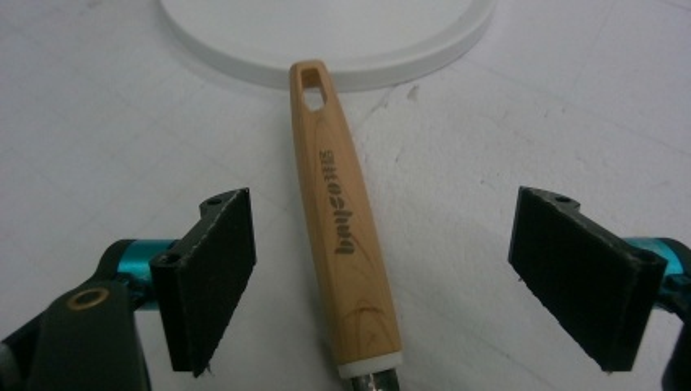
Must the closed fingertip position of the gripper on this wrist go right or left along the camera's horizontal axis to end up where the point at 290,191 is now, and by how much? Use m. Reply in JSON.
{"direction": "left", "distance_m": 0.031}

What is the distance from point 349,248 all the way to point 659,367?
10.9cm

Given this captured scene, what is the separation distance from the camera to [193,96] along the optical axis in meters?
0.17

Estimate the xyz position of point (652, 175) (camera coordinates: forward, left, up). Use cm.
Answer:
(15.4, -13.5, 0.9)

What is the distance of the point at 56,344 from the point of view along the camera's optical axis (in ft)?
0.16

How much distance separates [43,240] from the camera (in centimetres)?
13.4

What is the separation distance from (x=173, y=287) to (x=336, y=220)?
6.3 centimetres

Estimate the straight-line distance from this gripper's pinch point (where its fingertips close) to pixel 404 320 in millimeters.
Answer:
39

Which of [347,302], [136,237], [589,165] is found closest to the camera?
[347,302]

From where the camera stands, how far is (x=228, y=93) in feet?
0.57

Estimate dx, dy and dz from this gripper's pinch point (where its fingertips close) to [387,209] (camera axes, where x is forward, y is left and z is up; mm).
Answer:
(31, -8, 1)

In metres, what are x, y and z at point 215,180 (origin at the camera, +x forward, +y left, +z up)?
(0.149, 0.054, 0.006)

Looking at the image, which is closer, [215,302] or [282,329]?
[215,302]

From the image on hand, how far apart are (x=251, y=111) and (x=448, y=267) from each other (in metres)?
0.11

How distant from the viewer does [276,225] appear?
5.46 inches

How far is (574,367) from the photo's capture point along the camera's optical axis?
0.376 ft

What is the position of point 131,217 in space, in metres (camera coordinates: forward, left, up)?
(0.140, 0.085, -0.009)

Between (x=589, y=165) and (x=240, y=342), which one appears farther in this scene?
(x=589, y=165)

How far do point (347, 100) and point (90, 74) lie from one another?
0.437ft

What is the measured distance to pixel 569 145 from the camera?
0.16 meters

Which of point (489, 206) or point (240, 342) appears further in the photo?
point (489, 206)

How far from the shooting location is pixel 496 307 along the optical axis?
12.4cm

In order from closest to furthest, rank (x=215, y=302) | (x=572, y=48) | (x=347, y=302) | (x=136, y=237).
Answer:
(x=215, y=302)
(x=347, y=302)
(x=136, y=237)
(x=572, y=48)

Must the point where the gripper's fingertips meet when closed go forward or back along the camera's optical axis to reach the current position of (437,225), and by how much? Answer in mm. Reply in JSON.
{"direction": "forward", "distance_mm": 28}

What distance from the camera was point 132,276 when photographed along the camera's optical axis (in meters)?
0.07

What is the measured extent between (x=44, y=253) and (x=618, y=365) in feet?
0.58

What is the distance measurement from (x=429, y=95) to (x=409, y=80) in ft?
0.04
